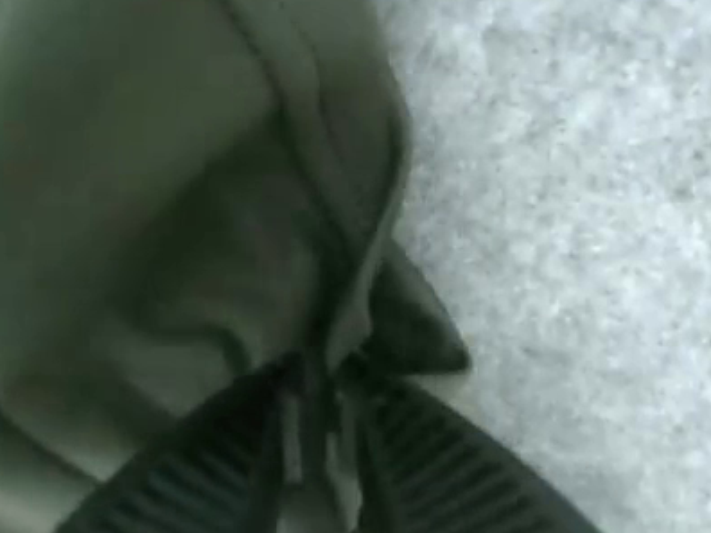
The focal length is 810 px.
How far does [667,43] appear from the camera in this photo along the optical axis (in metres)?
0.110

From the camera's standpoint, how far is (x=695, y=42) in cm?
11.0

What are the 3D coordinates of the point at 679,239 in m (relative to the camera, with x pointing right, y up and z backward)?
(0.051, 0.004, -0.128)

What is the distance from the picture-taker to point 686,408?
147 millimetres

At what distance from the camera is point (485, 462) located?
102 millimetres

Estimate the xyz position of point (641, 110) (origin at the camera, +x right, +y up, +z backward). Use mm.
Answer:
(41, 22, -116)

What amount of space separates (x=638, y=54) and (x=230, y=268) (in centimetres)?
6.9

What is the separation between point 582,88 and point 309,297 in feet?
0.175

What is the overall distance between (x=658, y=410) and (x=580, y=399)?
0.046 ft

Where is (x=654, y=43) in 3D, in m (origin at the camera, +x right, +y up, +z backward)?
(0.041, 0.030, -0.110)

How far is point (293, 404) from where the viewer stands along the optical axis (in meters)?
0.118

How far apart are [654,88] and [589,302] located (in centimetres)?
3.7

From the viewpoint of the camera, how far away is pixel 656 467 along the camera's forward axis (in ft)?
0.507

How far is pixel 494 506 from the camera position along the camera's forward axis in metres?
0.095

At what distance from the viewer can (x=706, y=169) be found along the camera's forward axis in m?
0.121

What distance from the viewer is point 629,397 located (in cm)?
14.5
